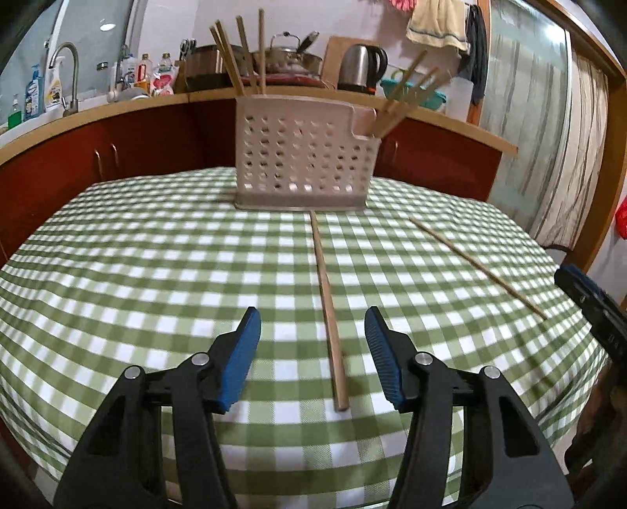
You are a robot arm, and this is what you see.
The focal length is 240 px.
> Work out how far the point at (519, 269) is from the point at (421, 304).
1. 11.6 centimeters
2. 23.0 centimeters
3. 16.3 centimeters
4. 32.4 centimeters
2
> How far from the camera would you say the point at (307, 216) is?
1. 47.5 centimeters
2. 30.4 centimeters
2
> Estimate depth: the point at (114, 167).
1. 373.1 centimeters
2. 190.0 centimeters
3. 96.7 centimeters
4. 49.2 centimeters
4
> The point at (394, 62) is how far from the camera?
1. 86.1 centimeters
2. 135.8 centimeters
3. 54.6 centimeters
1
